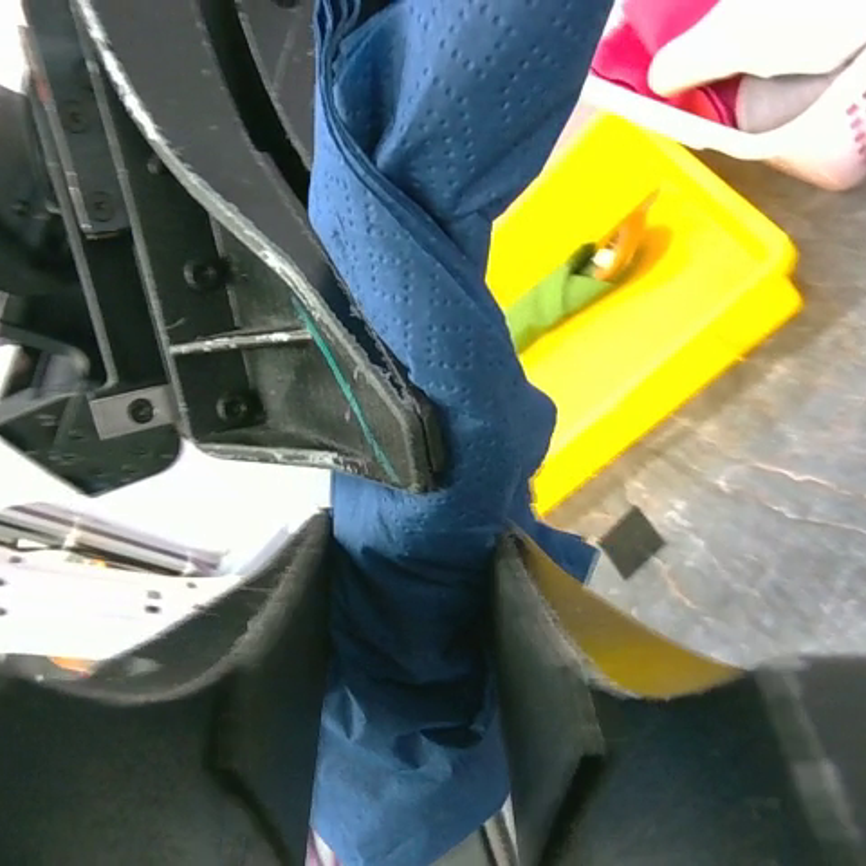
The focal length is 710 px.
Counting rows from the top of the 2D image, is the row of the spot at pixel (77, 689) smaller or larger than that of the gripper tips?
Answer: larger
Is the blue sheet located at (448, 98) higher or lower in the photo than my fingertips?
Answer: higher
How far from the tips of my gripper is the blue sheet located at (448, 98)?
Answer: 9.0 centimetres
